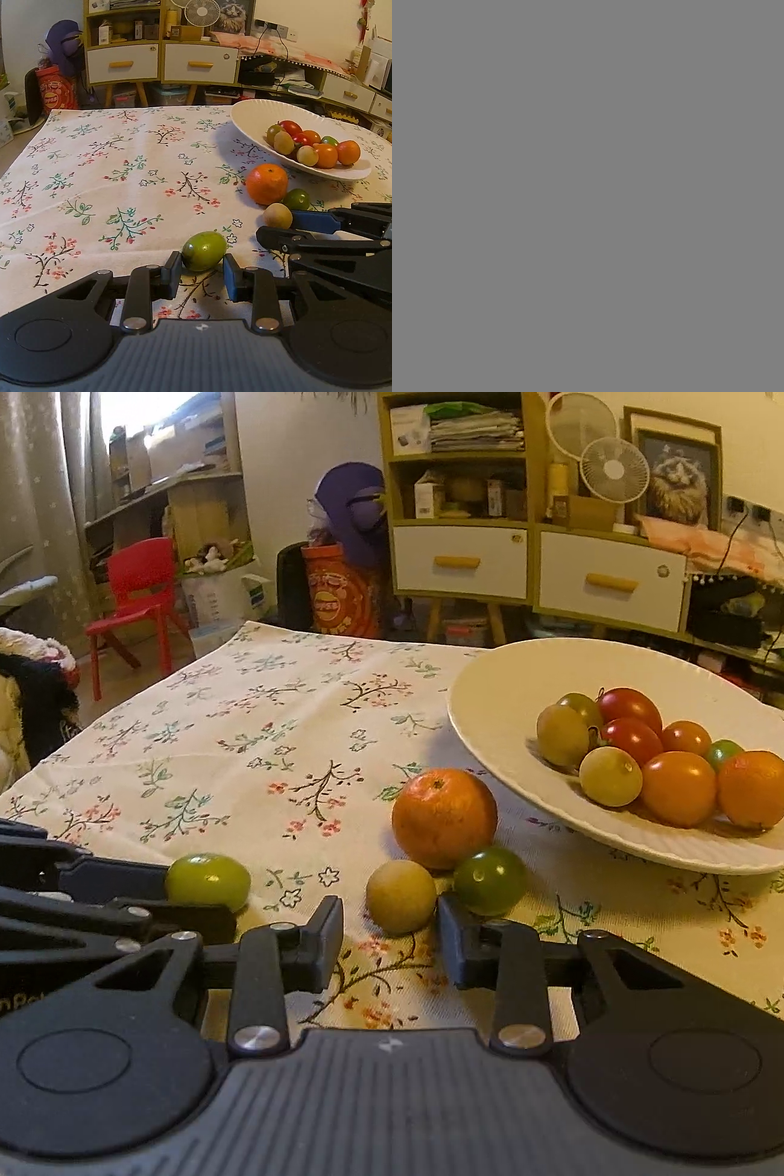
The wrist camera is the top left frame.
The estimated depth of the spot at (242, 59) from the camera is 98.1 centimeters.
When the green fruit at (204, 251) and the tablecloth at (103, 181) are compared by distance to the camera, the closer is the green fruit.
Seen from the camera, the spot at (262, 152) lies at a depth of 29.6 centimeters.
Of the spot at (310, 203) and the spot at (107, 228), the shallower in depth is the spot at (107, 228).
The spot at (268, 45) has a depth from the camera of 96.3 centimeters.
How much farther the spot at (318, 138) is than the spot at (304, 275) from the camera: 19.7 centimeters.
The straight-line distance between the green fruit at (204, 251) and the tablecloth at (103, 181) is 14.5 centimeters.
The straight-line distance between the spot at (107, 228) and the spot at (304, 275) is 16.0 centimeters.
